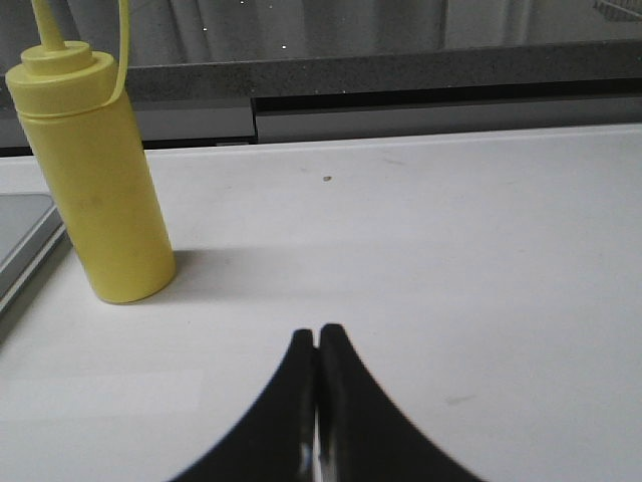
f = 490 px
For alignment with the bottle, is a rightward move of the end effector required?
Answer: No
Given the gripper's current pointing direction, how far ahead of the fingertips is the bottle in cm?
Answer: About 18.8 centimeters.
